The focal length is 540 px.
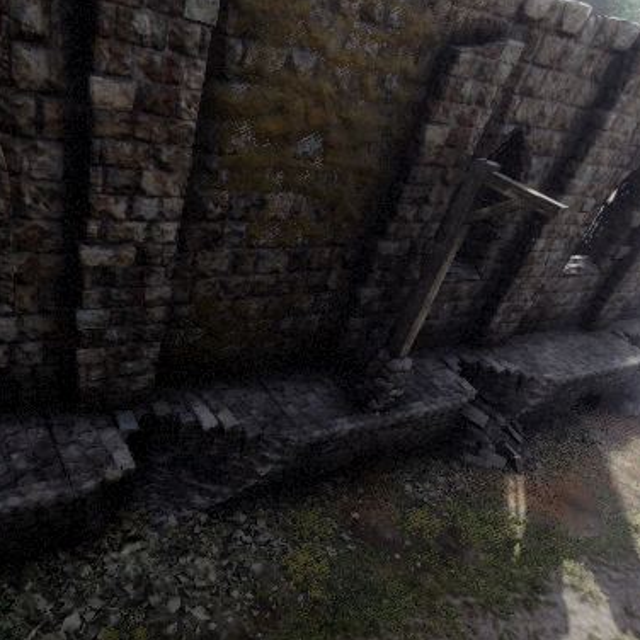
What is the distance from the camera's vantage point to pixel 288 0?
7.11 metres

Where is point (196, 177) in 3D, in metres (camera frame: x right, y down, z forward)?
(-1.75, -1.93, 7.62)

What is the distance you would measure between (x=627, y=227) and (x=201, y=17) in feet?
43.9

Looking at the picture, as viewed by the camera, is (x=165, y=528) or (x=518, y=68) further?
(x=518, y=68)

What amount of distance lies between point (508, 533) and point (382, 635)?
404cm

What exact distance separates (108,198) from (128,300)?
5.12 ft

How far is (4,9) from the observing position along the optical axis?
5.37m

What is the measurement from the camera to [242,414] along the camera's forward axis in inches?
373

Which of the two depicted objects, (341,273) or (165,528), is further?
(341,273)

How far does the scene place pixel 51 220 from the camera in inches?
264

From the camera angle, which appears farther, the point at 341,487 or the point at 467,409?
the point at 467,409

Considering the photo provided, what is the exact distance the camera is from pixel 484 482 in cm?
1219

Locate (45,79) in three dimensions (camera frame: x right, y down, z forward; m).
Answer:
(-3.01, -2.59, 5.89)

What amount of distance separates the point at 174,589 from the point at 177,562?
0.45m

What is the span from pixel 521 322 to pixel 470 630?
9.15 meters

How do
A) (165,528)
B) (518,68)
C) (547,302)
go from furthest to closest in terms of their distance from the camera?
(547,302), (518,68), (165,528)

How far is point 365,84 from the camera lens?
8.45m

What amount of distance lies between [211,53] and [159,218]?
6.83ft

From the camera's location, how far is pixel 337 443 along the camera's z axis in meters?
9.95

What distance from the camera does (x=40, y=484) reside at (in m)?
6.76

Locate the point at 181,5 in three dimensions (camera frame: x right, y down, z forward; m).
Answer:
(-1.54, -3.34, 6.09)

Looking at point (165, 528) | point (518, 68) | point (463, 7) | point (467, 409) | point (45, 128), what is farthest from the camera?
point (467, 409)

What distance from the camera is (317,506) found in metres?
9.81
